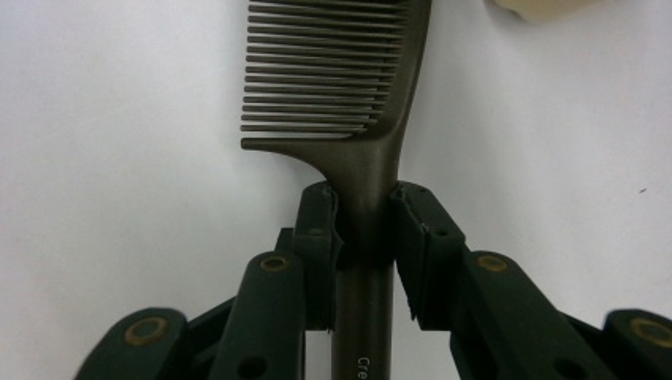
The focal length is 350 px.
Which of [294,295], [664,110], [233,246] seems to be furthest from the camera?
[664,110]

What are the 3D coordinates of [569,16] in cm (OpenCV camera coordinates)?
(8.5, -6.3, 12.3)

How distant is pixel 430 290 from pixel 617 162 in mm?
115

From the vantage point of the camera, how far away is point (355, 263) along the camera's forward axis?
3.63 inches

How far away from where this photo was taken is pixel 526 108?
12.6cm

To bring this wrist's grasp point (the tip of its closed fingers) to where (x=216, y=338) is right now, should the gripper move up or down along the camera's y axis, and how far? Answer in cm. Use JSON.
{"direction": "down", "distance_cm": 2.2}

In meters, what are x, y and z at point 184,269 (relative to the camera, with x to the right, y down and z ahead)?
(-0.049, 0.026, 0.113)

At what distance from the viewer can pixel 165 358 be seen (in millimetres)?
50

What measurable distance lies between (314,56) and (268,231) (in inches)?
2.28

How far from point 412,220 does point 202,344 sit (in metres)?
0.050

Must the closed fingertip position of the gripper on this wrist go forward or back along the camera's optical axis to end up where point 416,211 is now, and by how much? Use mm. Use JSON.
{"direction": "back", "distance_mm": 31}

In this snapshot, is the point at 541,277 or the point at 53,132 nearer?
the point at 53,132

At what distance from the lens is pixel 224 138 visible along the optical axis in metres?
0.109

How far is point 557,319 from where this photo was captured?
2.13 inches

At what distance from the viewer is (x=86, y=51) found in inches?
3.91

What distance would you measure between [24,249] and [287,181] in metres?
0.082

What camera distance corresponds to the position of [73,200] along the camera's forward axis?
10.4 cm

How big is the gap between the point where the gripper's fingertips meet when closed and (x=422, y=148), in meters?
0.031

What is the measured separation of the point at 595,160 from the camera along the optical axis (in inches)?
5.26

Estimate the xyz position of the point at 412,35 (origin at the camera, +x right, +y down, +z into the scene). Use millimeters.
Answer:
(20, -41, 91)

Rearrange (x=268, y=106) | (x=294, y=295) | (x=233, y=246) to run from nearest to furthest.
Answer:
(x=294, y=295)
(x=268, y=106)
(x=233, y=246)

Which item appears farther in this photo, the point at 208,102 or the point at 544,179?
the point at 544,179

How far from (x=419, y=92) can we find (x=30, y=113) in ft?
0.390

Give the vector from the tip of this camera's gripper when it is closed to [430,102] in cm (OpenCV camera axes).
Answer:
(2.4, -3.7, 0.7)

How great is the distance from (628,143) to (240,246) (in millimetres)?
154

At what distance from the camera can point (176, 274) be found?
0.369 ft

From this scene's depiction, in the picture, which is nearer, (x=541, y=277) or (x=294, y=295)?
(x=294, y=295)
